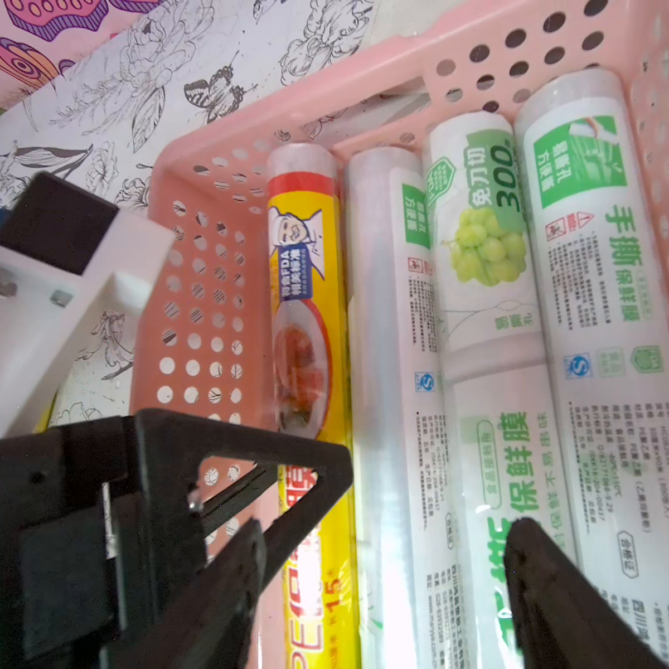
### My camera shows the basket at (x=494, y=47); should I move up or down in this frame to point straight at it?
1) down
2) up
2)

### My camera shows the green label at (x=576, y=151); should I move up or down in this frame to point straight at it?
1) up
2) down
1)

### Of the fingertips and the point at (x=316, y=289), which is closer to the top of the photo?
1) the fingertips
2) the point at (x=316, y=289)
2)

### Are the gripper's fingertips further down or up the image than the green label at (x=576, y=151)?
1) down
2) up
1)

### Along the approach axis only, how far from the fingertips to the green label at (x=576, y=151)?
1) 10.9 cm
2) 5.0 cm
1)

